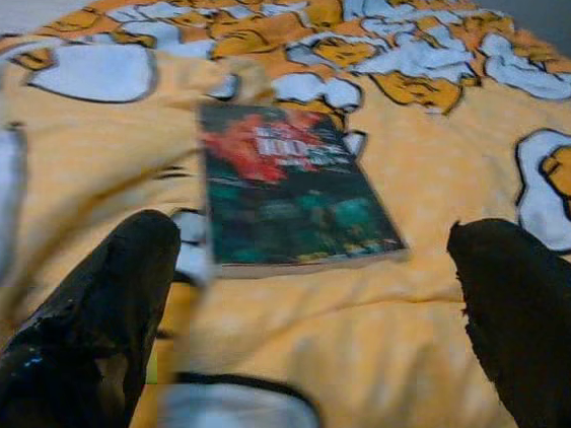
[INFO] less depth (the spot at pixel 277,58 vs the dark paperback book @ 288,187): The dark paperback book @ 288,187.
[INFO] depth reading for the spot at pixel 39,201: 0.24 metres.
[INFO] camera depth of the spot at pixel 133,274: 0.08 metres.
